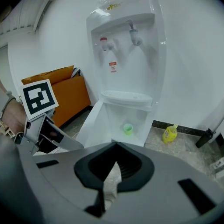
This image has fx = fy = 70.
pixel column 107, row 62 further than 200 millimeters from cam
Answer in JSON.
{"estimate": true}

Which is closer: the small green cup at column 127, row 128, pixel column 114, row 88? Answer in JSON.
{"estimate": "pixel column 114, row 88"}

farther from camera: pixel column 103, row 85 or pixel column 103, row 61? Answer in JSON.
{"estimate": "pixel column 103, row 85"}

What depth does the camera see pixel column 148, row 124 at? In millimetres, please. Answer in JSON.
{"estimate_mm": 334}

Straight-line distance, the small green cup at column 127, row 128 to pixel column 103, row 85? In millimetres, please. Answer in JSON.
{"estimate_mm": 366}

Given pixel column 148, row 80 and pixel column 75, row 101, return the one farther from the camera. Answer in JSON.
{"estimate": "pixel column 75, row 101"}

Next, the distance between pixel column 114, row 88 and pixel column 75, row 101. In millimetres, please. Answer in JSON.
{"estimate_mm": 589}

Pixel column 148, row 80 to pixel column 148, row 124, how far? In millimetres, please. Answer in JSON.
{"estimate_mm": 232}

